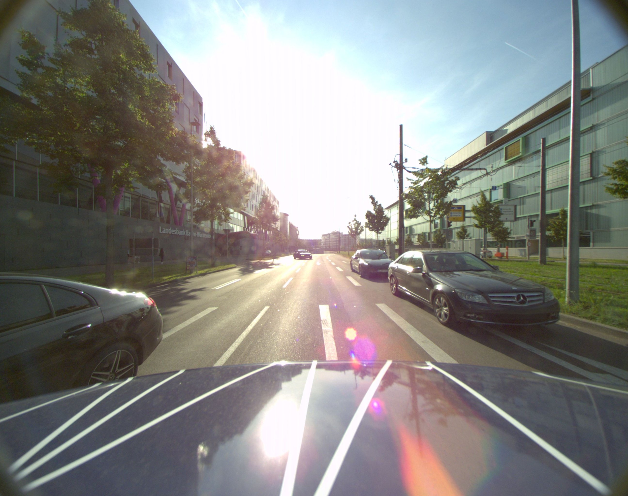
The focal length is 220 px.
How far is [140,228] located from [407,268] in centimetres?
2917

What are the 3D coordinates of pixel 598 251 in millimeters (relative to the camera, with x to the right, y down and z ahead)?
(37933, 191, 29572)

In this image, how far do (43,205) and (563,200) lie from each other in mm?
60524

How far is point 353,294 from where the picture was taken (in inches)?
308

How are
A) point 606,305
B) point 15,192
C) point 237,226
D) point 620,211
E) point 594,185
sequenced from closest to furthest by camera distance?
point 606,305, point 15,192, point 620,211, point 594,185, point 237,226

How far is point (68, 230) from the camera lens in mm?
17609

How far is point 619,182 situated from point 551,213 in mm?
32538

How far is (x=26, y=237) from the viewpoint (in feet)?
49.6

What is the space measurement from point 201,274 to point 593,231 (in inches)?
1899

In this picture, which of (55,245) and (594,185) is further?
(594,185)

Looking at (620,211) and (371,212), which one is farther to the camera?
(620,211)

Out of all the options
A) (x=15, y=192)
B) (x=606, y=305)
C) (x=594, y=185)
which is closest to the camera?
(x=606, y=305)

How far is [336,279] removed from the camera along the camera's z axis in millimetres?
11797

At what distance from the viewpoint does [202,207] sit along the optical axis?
68.7 ft

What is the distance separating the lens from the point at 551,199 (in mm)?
35497

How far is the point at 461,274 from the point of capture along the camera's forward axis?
5.60 metres

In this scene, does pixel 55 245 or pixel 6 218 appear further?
pixel 55 245

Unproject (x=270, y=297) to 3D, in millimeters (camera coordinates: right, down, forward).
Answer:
(-1575, 1649, 7694)

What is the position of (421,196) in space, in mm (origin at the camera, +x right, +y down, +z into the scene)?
(5583, -2832, 11617)

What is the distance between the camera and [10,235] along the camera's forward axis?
14.3 m

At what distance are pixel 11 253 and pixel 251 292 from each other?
60.1 ft

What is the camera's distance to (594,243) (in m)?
30.0

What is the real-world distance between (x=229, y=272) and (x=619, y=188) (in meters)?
23.4
